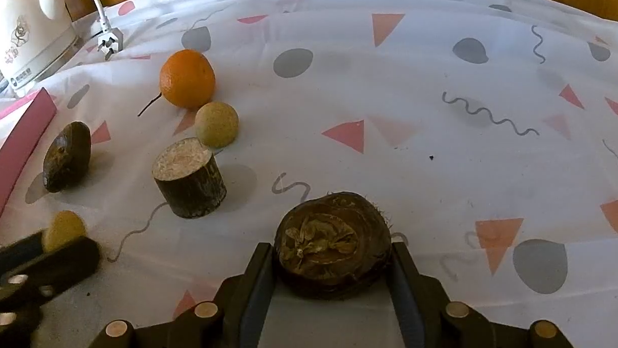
Suppose a depth-based mist overlay is applied to the picture. Which of the small yellow fruit @ (217, 119) or the brown rough-skinned round fruit @ (332, 242) would be hidden less by the mist?
=> the brown rough-skinned round fruit
Nudge the orange fruit @ (186, 74) a little rightward in the picture: are the brown rough-skinned round fruit @ (332, 242) and the orange fruit @ (186, 74) then closer together or further apart?
=> closer together
If a depth map placed the brown rough-skinned round fruit @ (332, 242) at the distance where the orange fruit @ (186, 74) really is, would the mapped distance for the brown rough-skinned round fruit @ (332, 242) be too low or too high?
=> too high
If a curtain were drawn across the photo starting from the right edge, would the orange fruit @ (186, 74) be hidden before the centre is?
=> no
Which of the small yellow fruit @ (217, 119) or the brown rough-skinned round fruit @ (332, 242) would a wiper moving downward from the image's top border reach sooner?
=> the small yellow fruit
When the brown rough-skinned round fruit @ (332, 242) and the small yellow fruit @ (217, 119) are slid together sideways, which edge of the brown rough-skinned round fruit @ (332, 242) makes contact, left or right?
=> left
